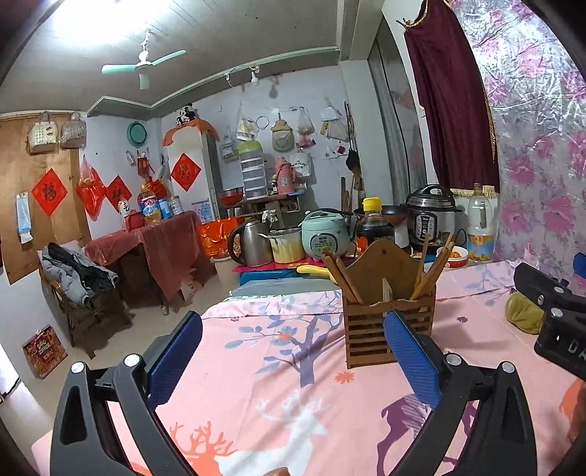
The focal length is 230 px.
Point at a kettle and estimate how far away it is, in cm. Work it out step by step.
Position in the image: (255, 250)
Opposite edges: (244, 223), (253, 266)
Span in the image = √((253 − 244)² + (266 − 223)²) = 44 px
Physical span ≈ 21.7 cm
Depth = focal length × physical span ÷ span in the image = 230 × 21.7 ÷ 44 = 113.4 cm
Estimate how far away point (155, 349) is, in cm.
7.2
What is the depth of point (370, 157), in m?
2.073
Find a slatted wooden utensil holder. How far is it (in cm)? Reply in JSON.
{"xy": [385, 270], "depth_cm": 34.9}
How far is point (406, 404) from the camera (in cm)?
22.0
